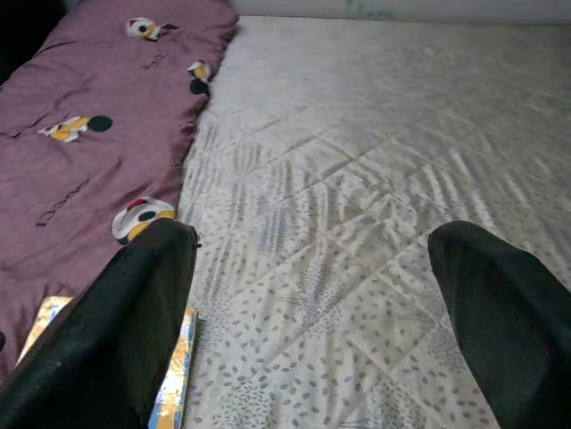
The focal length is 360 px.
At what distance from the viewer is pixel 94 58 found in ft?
2.882

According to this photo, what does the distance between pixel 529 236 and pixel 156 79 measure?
2.545 feet

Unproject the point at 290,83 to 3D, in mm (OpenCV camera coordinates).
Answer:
(10, -305, 866)

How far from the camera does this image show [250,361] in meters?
0.401

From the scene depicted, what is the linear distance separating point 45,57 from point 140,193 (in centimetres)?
60.9

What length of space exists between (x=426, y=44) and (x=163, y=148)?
85.2 centimetres

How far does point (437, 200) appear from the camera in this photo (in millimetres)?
589

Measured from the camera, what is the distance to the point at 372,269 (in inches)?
19.27

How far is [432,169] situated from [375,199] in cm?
14.2

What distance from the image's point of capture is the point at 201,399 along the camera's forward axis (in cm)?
37.4

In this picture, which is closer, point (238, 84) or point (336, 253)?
point (336, 253)

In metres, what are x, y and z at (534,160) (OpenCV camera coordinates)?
(0.462, -0.096, 0.676)

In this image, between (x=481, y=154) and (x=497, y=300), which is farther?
(x=481, y=154)

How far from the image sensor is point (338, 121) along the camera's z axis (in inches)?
29.69

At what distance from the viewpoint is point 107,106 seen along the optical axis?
0.737m

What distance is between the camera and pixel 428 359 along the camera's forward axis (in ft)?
1.326

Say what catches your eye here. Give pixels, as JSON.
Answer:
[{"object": "book", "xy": [174, 366]}]

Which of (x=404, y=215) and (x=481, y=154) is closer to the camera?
(x=404, y=215)
